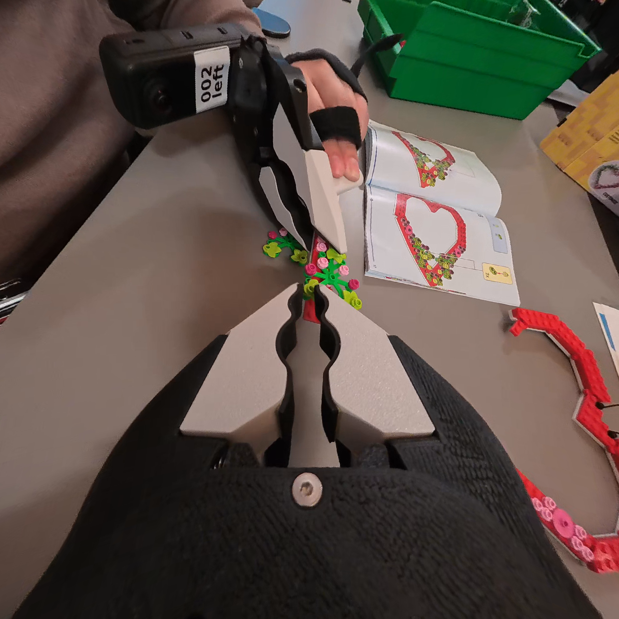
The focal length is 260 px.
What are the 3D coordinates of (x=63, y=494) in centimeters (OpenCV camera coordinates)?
(-13.3, 10.0, 14.0)

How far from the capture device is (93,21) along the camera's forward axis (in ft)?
0.624

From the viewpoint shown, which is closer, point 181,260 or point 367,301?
point 181,260

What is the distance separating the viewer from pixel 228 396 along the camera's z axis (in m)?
0.073

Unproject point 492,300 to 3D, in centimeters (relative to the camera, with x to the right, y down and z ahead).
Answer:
(18.6, -0.9, 26.4)

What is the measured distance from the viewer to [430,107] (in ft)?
1.335

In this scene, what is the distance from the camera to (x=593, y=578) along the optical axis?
17.7cm

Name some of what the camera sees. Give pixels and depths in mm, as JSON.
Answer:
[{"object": "yellow box", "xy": [586, 140], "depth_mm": 375}, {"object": "open instruction booklet", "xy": [435, 217], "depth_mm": 288}, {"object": "grey table", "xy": [167, 268], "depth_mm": 206}]

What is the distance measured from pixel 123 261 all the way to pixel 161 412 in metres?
0.180

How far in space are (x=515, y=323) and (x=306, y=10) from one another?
0.616 m

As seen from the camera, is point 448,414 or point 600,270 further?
point 600,270

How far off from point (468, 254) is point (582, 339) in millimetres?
143

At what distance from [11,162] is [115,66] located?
0.089 m

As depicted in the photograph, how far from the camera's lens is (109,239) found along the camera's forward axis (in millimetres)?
206

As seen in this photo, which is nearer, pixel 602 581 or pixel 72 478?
pixel 72 478

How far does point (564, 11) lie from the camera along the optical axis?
2.217 metres

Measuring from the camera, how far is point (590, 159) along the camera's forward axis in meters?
0.379

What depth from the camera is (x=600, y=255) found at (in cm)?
33.7
